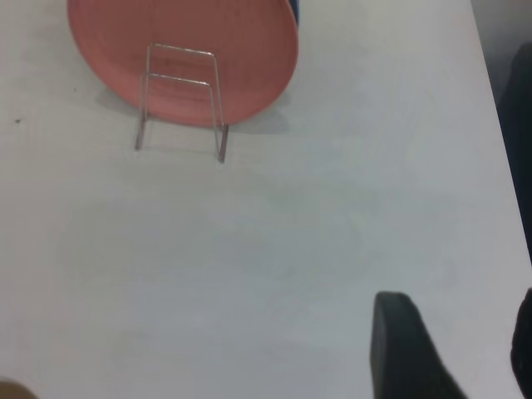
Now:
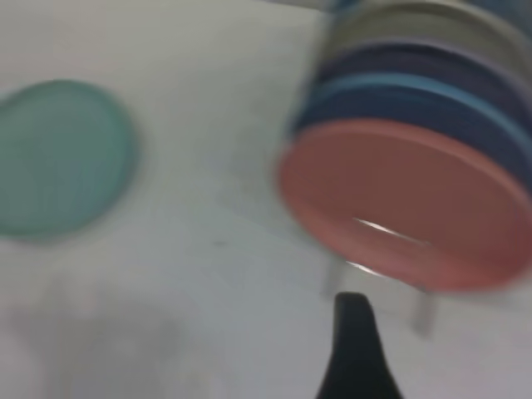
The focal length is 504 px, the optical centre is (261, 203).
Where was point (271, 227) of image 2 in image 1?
[74, 101]
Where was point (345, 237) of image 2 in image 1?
[146, 93]
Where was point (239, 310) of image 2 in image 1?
[52, 171]
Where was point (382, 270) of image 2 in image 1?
[183, 120]
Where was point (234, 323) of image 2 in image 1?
[48, 182]
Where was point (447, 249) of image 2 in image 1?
[231, 86]
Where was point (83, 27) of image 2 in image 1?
out of view
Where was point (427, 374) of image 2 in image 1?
[231, 190]
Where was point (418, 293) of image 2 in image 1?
[216, 135]
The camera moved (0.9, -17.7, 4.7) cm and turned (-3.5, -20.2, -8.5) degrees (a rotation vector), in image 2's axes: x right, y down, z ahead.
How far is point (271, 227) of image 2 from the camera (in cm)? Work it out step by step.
Match in image 1: (74, 101)
Lens distortion: small
With the camera's turn undone = (74, 101) rotated by (3.5, 20.2, 8.5) degrees = (276, 63)
Disparity in y = 63 - 227 = -164 px
Pixels from centre = 63 - 203 = -140 px
Depth = (focal length · move down - pixels from centre · move ahead) / disparity = (504 · (-17.7) - (-140) · 4.7) / (-164) = (-8920.8 - (-658)) / (-164) = -8262.8 / (-164) = 50.4 cm
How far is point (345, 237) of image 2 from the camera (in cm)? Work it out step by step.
Match in image 1: (146, 93)
Lens distortion: small
With the camera's turn undone = (146, 93) rotated by (3.5, 20.2, 8.5) degrees = (345, 59)
Disparity in y = 59 - 237 = -178 px
Pixels from centre = 59 - 203 = -144 px
Depth = (focal length · move down - pixels from centre · move ahead) / disparity = (504 · (-17.7) - (-144) · 4.7) / (-178) = (-8920.8 - (-676.8)) / (-178) = -8244 / (-178) = 46.3 cm
